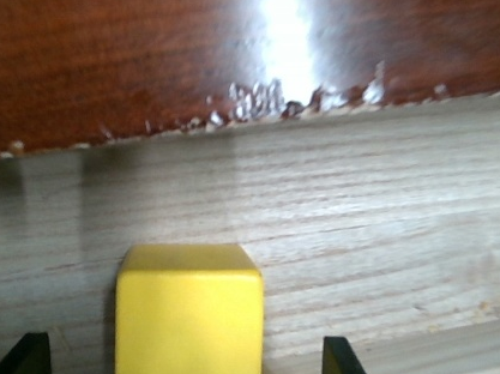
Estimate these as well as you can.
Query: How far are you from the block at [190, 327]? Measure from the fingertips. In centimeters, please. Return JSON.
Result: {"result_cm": 1.2}
